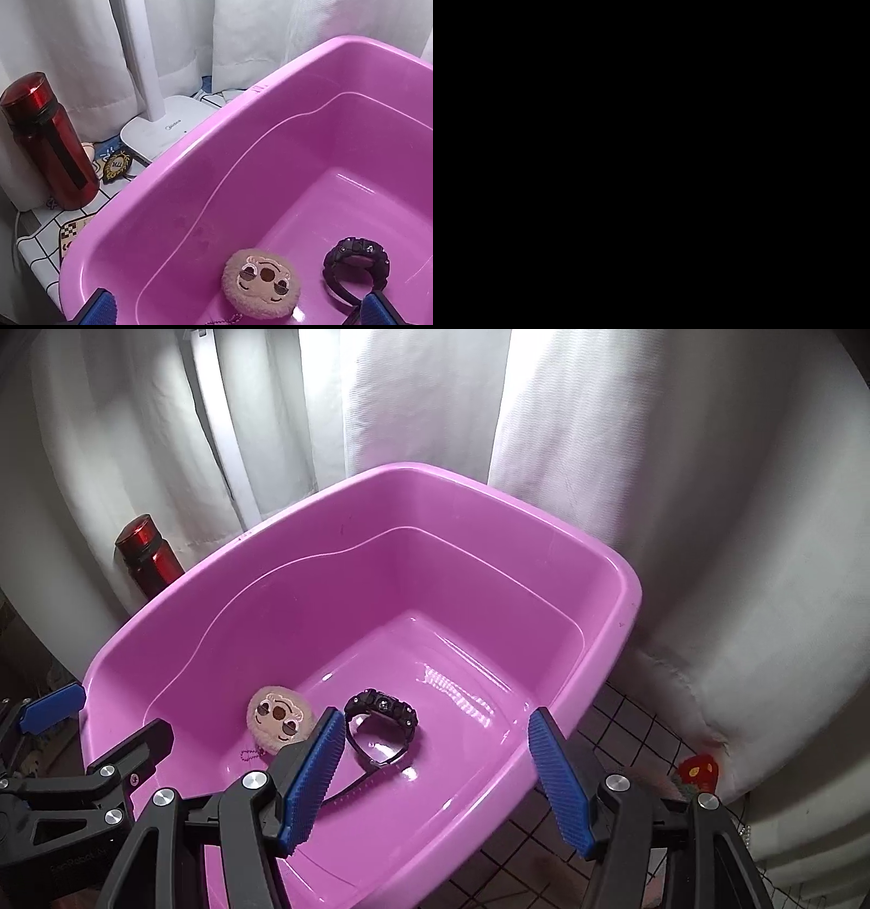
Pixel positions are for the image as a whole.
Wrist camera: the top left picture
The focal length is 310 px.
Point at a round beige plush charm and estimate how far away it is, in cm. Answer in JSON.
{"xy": [261, 283], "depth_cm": 27.3}
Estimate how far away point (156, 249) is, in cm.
18.8
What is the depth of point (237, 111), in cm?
19.7
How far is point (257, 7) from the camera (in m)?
0.384
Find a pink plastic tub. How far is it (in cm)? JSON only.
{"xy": [431, 80], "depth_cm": 25.3}
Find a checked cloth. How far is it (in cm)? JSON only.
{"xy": [58, 231], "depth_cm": 36.5}
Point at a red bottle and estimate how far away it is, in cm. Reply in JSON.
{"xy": [50, 143], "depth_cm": 29.5}
